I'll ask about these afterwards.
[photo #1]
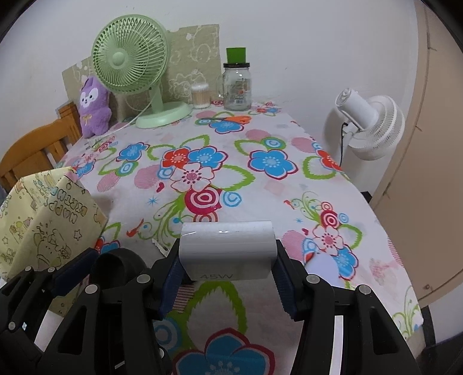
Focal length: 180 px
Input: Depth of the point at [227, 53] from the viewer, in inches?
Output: 15.4 in.
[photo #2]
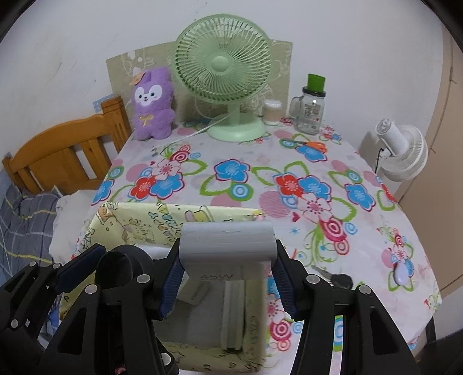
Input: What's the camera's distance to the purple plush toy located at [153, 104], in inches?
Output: 17.4 in.
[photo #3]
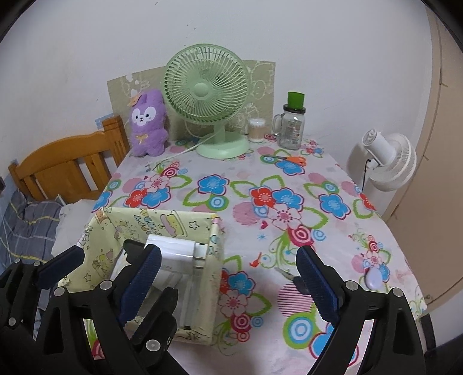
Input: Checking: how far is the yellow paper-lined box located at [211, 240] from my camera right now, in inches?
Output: 7.8 in.
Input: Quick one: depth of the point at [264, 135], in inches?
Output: 24.3 in.
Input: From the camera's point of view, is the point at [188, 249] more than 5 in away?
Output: Yes.
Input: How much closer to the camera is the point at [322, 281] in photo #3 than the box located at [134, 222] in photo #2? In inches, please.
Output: 5.1 in.
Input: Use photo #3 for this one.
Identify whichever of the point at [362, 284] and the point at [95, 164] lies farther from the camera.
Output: The point at [95, 164].
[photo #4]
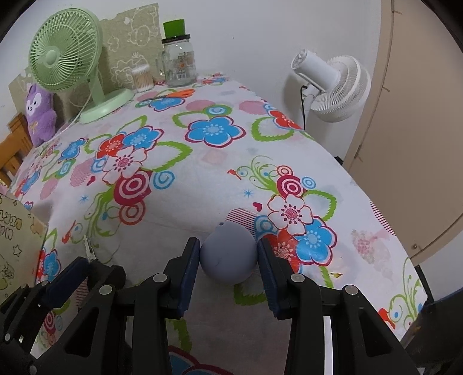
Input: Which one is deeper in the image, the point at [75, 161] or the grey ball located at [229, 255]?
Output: The point at [75, 161].
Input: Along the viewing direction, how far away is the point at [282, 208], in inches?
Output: 6.2 in.
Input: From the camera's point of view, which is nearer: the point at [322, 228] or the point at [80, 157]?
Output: The point at [322, 228].
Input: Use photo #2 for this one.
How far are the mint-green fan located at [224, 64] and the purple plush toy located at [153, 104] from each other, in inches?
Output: 9.7 in.
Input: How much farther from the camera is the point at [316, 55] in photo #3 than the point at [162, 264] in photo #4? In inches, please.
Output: 14.4 in.
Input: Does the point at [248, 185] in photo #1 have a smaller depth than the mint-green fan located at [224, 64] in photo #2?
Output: Yes.
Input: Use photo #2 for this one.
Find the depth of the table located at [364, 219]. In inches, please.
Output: 11.1 in.
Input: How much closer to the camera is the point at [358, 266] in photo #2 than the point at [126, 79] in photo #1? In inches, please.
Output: 3.9 in.
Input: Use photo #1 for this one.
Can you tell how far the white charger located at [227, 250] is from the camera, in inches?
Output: 3.8 in.
